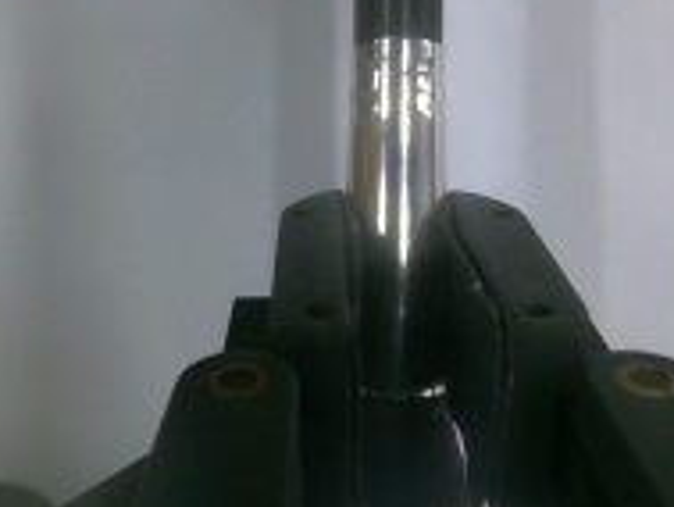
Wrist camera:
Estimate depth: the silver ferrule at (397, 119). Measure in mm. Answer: 86
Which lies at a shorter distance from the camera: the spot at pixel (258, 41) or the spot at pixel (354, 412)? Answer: spot at pixel (354, 412)
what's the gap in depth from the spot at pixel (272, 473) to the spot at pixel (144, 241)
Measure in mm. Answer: 106
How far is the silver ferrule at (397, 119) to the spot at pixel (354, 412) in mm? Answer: 33
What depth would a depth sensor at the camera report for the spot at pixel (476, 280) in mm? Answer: 81
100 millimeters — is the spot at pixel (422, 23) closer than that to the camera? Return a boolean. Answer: true
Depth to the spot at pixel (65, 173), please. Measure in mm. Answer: 164
